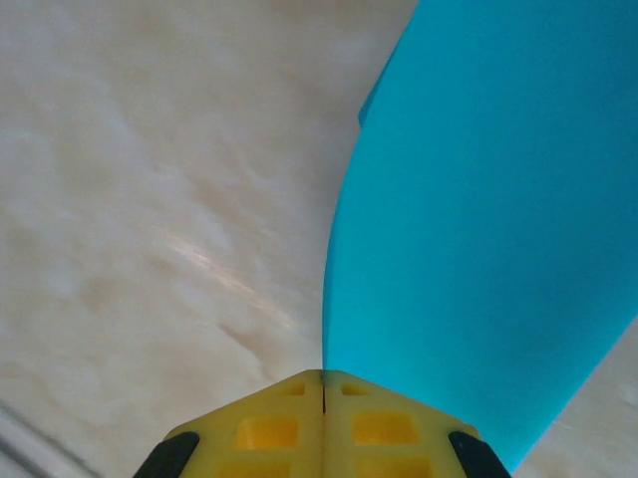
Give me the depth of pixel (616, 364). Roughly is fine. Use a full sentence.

The camera sees pixel (616, 364) at a depth of 12 cm.

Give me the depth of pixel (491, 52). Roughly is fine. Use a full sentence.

The camera sees pixel (491, 52) at a depth of 11 cm.

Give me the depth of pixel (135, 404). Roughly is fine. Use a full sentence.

The camera sees pixel (135, 404) at a depth of 15 cm.

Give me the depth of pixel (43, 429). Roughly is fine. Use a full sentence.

The camera sees pixel (43, 429) at a depth of 16 cm.

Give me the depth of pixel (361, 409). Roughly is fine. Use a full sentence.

The camera sees pixel (361, 409) at a depth of 7 cm.

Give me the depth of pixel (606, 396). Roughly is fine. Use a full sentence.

The camera sees pixel (606, 396) at a depth of 12 cm.

